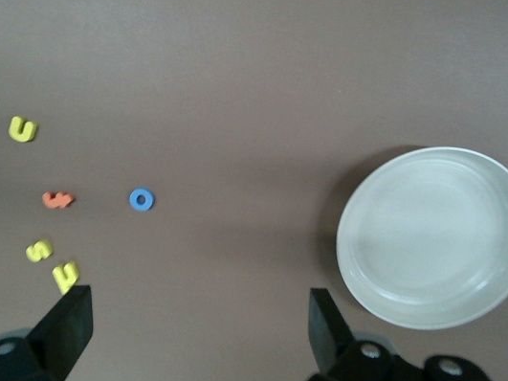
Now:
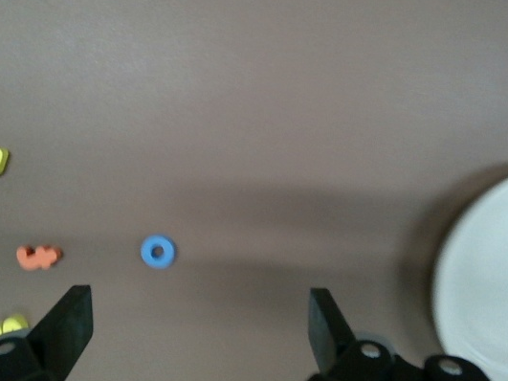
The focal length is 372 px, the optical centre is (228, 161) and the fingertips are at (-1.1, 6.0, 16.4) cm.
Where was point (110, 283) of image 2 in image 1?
[107, 220]
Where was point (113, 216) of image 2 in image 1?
[110, 173]
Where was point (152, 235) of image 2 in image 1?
[138, 187]
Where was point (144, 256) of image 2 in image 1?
[131, 202]
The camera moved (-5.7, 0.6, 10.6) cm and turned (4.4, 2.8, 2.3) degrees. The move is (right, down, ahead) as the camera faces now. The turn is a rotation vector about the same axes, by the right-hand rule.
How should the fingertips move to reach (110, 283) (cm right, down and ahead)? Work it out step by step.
Same point in image 1: (107, 220)
Lens distortion: small
Without the rotation = (107, 220) rotated by (-4.4, -2.8, -2.3) degrees = (88, 256)
Shift in y = 256 - 283 = -27 px
Pixels from centre = 256 - 161 = 95 px
Depth = (focal length * move down - pixels from centre * move ahead) / shift = (372 * 0.6 - 95 * 10.6) / (-27) = (223.2 - 1007) / (-27) = -783.8 / (-27) = 29.0 cm
Right of the camera ~ -9.3 cm
Down from the camera ~ 9.7 cm
Offset = (right, down, depth) - fingertips = (-9.3, 9.7, 29.0) - (-1.1, 6.0, 16.4) = (-8.2, 3.7, 12.6) cm
Between the fingers? no
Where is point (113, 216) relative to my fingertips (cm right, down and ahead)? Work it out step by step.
Same point in image 1: (110, 173)
Lens distortion: small
Without the rotation = (110, 173) rotated by (-4.4, -2.8, -2.3) degrees = (90, 207)
Shift in x = 90 - 113 = -23 px
Pixels from centre = 90 - 228 = -138 px
Depth = (focal length * move right - pixels from centre * move ahead) / shift = (372 * (-5.7) - (-138) * 10.6) / (-23) = (-2120.4 - (-1462.8)) / (-23) = -657.6 / (-23) = 28.6 cm
Right of the camera = (x - centre x) * depth / focal length = (113 - 228) * 28.6 / 372 = -8.8 cm
Down from the camera = (y - centre y) * depth / focal length = (216 - 161) * 28.6 / 372 = 4.2 cm
Offset = (right, down, depth) - fingertips = (-8.8, 4.2, 28.6) - (-1.1, 6.0, 16.4) = (-7.7, -1.8, 12.2) cm
Between the fingers? no
